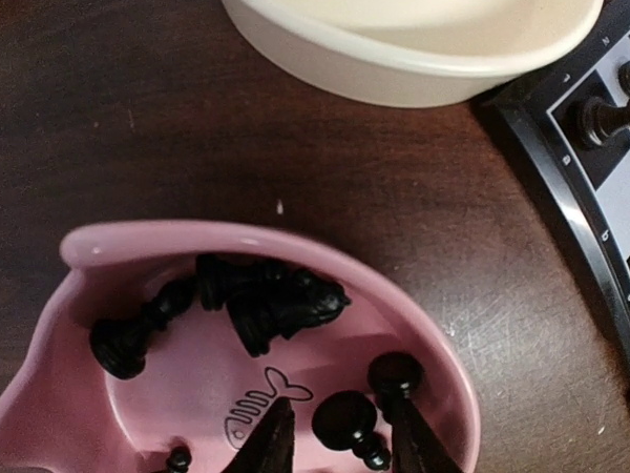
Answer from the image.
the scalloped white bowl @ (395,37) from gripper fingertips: 11 cm.
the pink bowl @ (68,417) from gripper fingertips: 9 cm.
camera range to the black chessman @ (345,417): 9 cm.
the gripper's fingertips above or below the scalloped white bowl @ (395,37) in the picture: Below.
